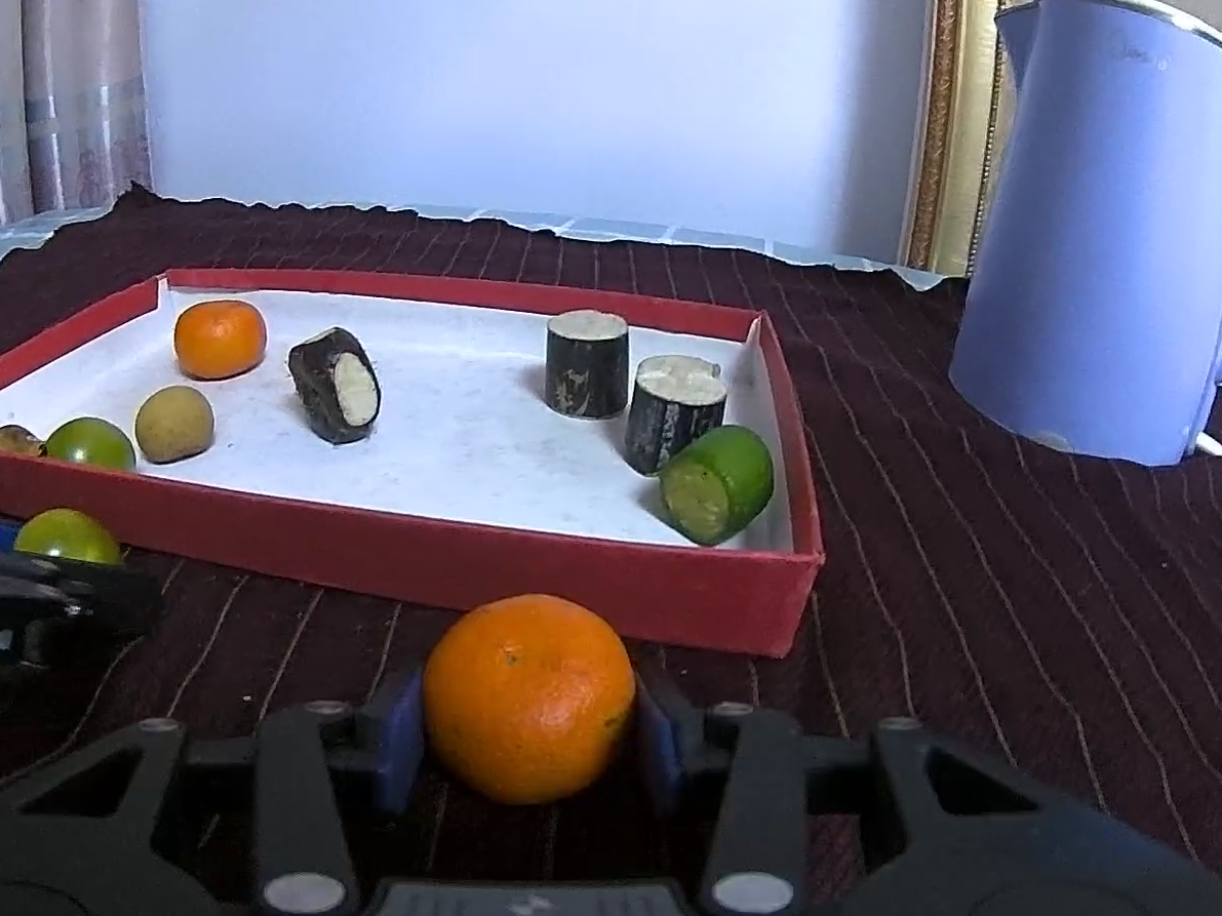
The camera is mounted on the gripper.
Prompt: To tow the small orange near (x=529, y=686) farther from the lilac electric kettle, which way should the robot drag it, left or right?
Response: left

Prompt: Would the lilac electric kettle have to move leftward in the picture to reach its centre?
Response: yes

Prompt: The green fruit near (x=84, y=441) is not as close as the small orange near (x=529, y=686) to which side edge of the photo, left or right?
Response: right

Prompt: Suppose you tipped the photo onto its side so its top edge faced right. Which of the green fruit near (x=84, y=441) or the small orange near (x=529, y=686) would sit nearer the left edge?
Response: the small orange

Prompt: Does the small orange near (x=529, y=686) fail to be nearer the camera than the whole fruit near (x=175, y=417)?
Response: no

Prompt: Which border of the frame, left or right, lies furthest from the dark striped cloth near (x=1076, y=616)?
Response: left

